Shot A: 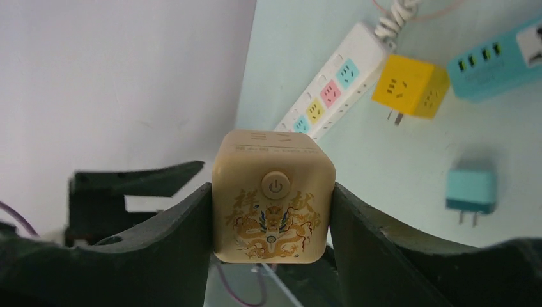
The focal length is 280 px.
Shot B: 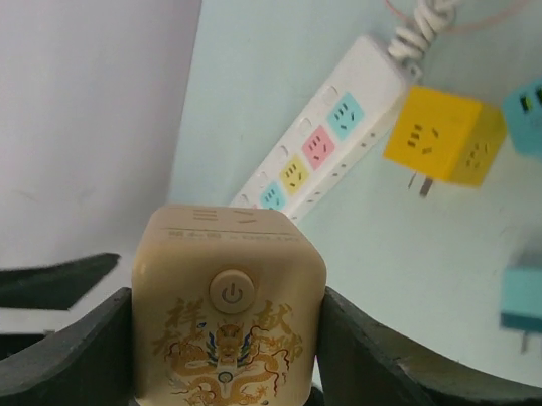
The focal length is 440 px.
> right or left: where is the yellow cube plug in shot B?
Right.
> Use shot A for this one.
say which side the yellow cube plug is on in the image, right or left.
Right.
